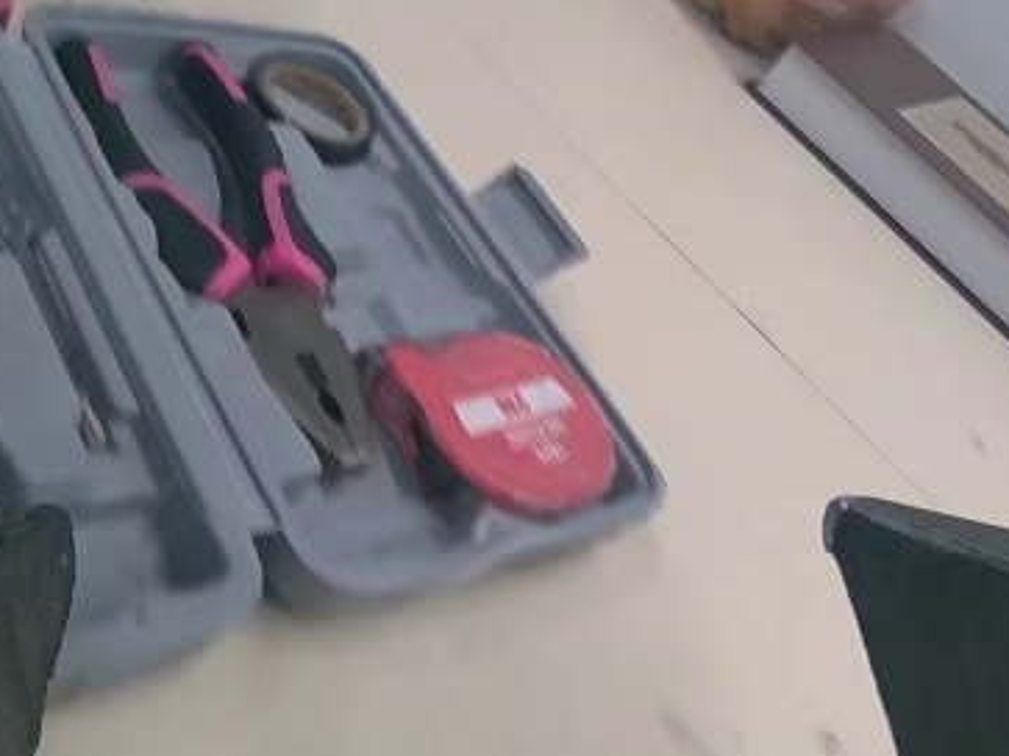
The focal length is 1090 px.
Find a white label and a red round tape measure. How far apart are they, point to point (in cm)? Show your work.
White label: pixel (952, 126), depth ≈ 60.7 cm
Red round tape measure: pixel (487, 412), depth ≈ 27.4 cm
Gap in the image plane ≈ 33.6 cm
Depth gap = 60.7 - 27.4 = 33.3 cm
Total distance = sqrt(gap in the image plane^2 + depth gap^2) = sqrt(33.6^2 + 33.3^2) = 47.3 cm
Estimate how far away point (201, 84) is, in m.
0.32
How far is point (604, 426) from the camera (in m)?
0.29
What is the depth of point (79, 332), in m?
0.24
